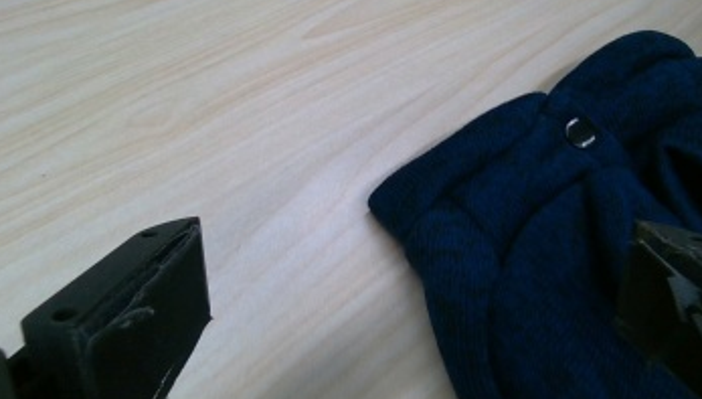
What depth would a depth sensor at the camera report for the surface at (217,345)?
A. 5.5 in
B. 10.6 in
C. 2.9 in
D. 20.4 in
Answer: A. 5.5 in
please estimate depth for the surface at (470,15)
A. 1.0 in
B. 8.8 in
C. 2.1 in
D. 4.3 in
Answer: B. 8.8 in
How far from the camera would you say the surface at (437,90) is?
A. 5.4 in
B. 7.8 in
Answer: B. 7.8 in
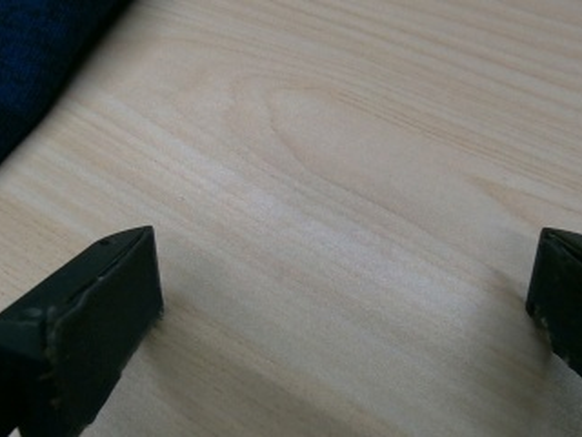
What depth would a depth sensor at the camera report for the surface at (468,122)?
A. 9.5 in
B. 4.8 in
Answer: B. 4.8 in
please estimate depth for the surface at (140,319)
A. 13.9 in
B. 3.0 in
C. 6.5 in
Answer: B. 3.0 in
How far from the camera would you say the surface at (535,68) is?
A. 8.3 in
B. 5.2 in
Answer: B. 5.2 in
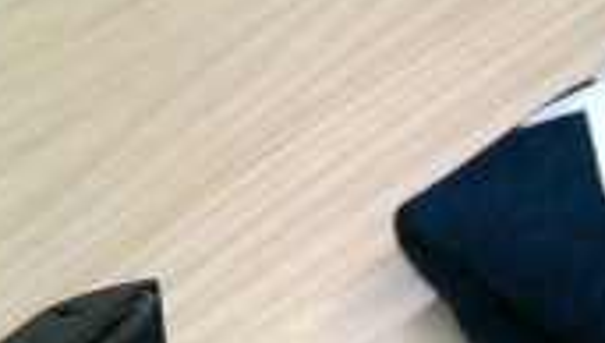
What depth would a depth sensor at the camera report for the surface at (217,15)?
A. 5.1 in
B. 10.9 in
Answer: B. 10.9 in
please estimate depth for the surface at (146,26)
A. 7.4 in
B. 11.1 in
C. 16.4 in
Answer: B. 11.1 in
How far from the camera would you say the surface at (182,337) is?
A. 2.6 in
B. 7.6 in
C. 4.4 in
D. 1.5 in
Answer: B. 7.6 in
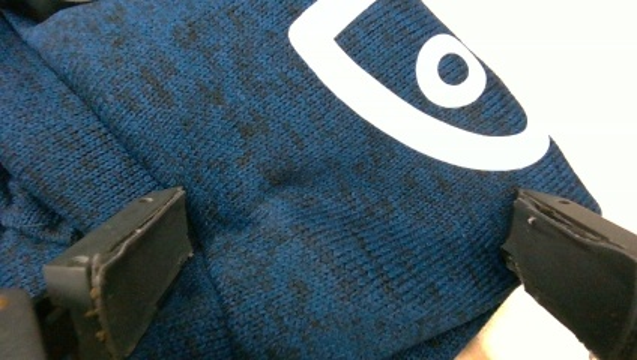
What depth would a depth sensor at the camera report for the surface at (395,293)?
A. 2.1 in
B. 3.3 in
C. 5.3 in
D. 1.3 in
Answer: B. 3.3 in
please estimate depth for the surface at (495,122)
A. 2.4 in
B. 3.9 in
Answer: B. 3.9 in
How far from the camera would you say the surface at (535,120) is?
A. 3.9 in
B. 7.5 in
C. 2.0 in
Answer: A. 3.9 in
